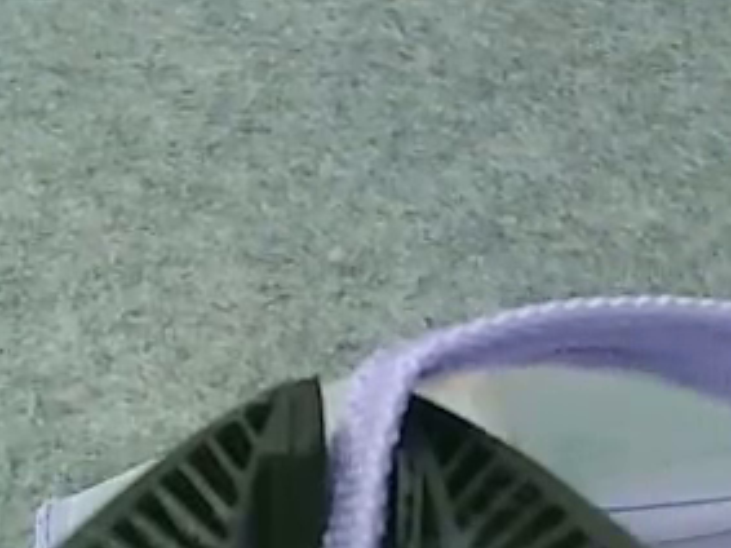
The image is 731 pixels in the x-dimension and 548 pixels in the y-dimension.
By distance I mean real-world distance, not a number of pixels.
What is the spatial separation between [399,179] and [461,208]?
0.80 inches

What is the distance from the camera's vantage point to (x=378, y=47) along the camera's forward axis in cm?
36.6

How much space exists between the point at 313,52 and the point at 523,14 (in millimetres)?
72

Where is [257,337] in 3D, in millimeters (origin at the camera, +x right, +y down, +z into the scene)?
(-30, 17, 322)

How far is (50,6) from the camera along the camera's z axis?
0.36 meters

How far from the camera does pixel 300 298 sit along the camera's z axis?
328 millimetres

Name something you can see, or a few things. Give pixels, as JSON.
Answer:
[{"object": "purple zipper", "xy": [711, 345]}]

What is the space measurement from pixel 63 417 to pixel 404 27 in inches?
6.31

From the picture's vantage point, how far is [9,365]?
1.020ft

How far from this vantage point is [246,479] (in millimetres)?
121

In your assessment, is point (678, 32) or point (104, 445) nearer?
point (104, 445)

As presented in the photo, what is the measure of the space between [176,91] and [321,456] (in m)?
0.24

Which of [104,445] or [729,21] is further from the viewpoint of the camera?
[729,21]

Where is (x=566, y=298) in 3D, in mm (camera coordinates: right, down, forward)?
(59, 7, 339)

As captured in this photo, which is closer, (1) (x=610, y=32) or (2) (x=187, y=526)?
(2) (x=187, y=526)

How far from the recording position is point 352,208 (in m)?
0.34

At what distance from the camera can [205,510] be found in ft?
0.38

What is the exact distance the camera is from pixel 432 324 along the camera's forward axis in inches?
13.00
